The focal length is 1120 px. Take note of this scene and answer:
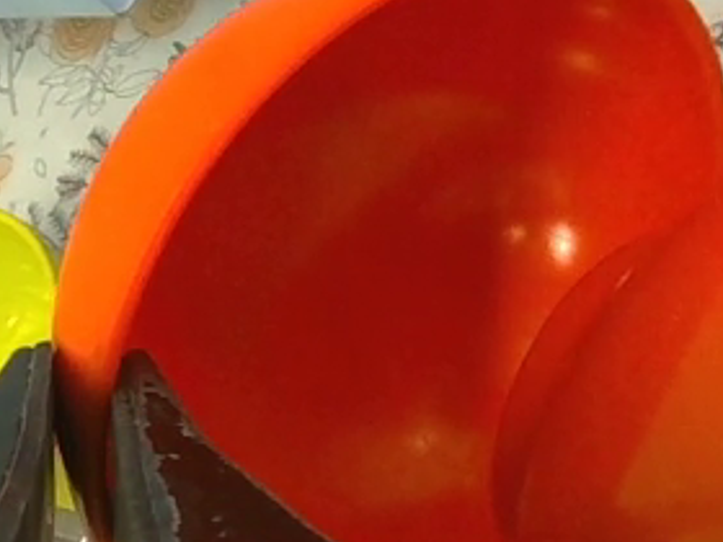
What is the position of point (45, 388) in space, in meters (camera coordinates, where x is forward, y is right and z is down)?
(0.123, -0.036, 0.013)

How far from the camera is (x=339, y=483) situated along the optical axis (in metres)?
0.186

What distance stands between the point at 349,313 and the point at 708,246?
74 mm

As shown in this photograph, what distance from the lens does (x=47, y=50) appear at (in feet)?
1.319

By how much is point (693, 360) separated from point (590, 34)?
6.8 cm

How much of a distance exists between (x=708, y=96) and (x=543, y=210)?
0.097ft

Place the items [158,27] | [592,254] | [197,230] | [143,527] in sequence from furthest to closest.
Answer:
[158,27]
[592,254]
[197,230]
[143,527]

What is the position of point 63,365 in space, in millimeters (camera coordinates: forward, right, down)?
(134, -37, 12)

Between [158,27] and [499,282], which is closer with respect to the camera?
[499,282]

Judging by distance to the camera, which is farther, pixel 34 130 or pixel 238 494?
pixel 34 130

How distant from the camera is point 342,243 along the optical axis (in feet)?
0.584

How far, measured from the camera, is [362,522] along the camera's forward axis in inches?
7.31

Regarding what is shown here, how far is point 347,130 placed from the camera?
0.546 ft

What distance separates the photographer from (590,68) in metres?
0.172

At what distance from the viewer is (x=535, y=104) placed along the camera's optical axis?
0.575 ft

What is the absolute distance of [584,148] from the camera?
181 millimetres

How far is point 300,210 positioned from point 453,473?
0.053 metres

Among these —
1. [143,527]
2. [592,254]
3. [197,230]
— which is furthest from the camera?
[592,254]

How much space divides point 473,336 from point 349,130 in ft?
0.151

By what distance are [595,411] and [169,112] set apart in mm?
60

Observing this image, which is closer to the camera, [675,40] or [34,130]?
[675,40]

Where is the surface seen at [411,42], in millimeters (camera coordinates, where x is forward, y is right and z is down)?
(160, 6, -32)

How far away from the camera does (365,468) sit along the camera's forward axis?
0.617ft
